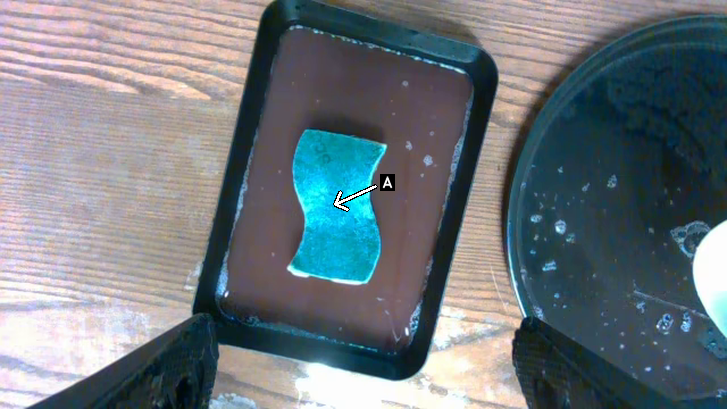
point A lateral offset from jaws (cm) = left: 2.4
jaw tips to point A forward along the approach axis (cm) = 19.2
